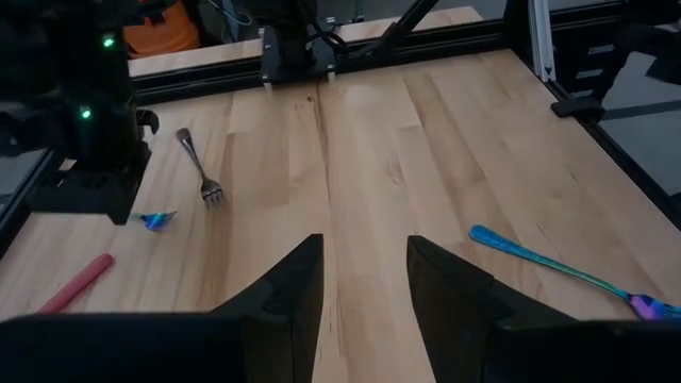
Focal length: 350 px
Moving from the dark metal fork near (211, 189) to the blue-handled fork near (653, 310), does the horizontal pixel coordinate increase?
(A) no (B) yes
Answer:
B
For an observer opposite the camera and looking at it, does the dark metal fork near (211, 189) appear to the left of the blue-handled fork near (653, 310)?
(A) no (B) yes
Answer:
A
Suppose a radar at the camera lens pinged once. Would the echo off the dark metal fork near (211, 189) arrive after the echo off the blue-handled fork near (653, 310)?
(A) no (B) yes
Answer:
B
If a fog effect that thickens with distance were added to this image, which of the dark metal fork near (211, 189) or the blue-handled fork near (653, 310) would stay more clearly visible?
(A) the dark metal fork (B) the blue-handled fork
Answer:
B
